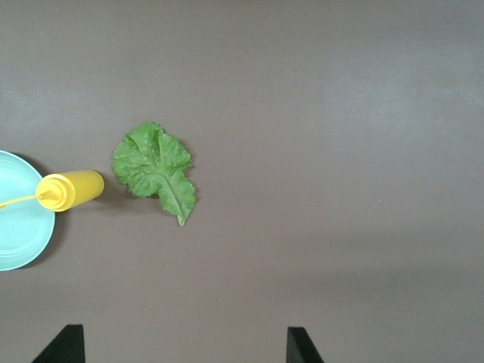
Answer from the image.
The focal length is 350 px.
Question: If you read the photo like a line of Hebrew text, does the green lettuce leaf come after or before the middle?
Answer: after

Question: If the camera had to face away from the green lettuce leaf, which way would it rotate, left or right?
Answer: right

